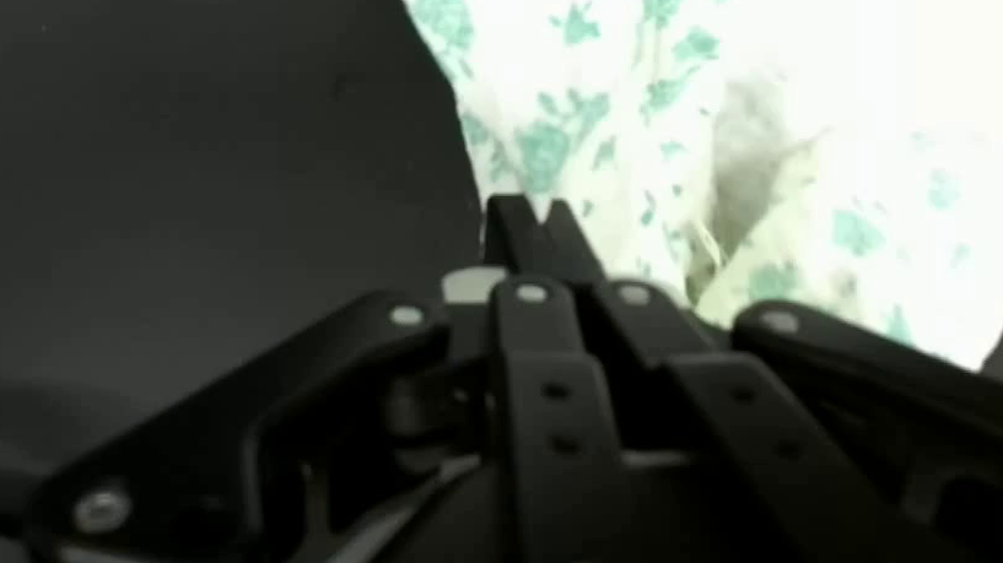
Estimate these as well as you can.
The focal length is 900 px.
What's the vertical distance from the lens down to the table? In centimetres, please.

23.7cm

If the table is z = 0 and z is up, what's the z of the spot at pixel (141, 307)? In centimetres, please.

0.0cm

